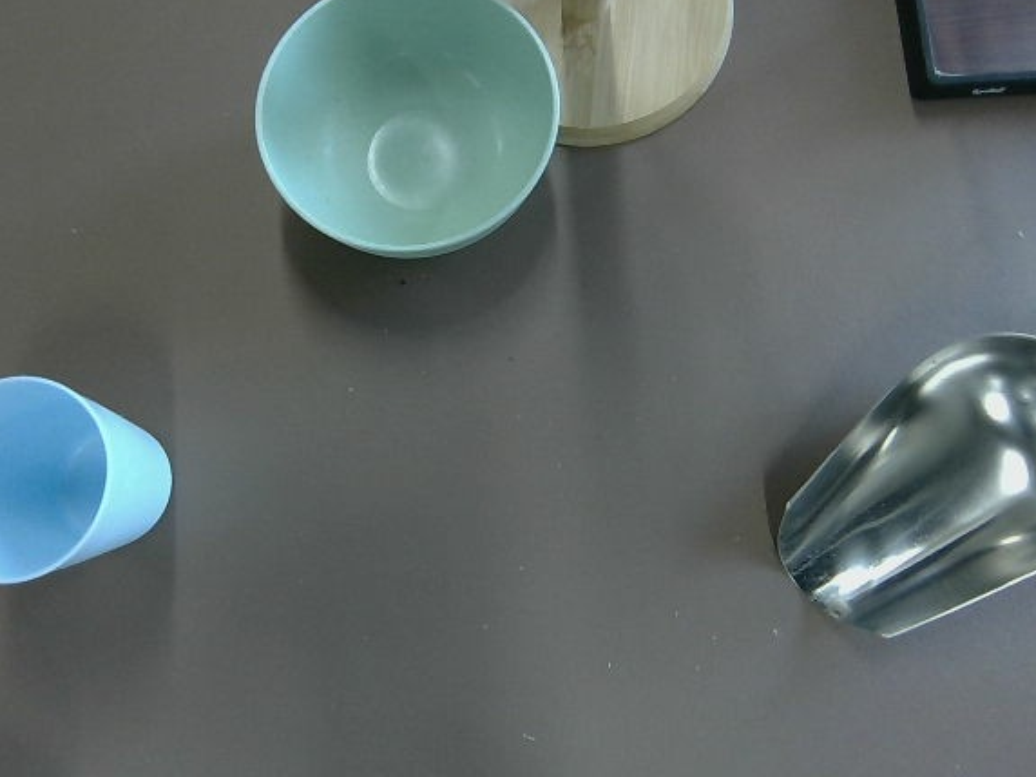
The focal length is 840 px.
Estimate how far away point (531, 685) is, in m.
0.373
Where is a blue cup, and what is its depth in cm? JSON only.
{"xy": [31, 479], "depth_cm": 37.7}
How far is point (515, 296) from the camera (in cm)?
41.0
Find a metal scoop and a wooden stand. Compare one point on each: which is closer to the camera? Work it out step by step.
Metal scoop: pixel (935, 486), depth ≈ 36.2 cm
Wooden stand: pixel (634, 0), depth ≈ 42.8 cm
Compare the depths: 36.2 < 42.8
Closer to the camera: metal scoop
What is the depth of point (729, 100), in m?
0.427
